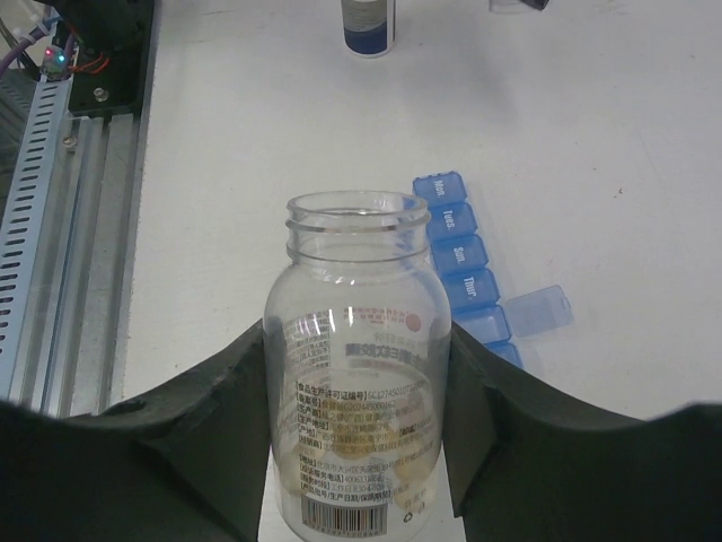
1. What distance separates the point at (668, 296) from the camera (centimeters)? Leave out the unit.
32.7
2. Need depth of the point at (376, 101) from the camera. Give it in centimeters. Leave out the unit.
41.4
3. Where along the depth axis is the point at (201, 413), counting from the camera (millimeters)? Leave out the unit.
73
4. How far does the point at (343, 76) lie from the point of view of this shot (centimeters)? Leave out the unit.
42.8
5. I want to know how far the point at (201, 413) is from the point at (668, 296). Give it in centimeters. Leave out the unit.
36.1
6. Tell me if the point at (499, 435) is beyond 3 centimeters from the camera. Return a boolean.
true
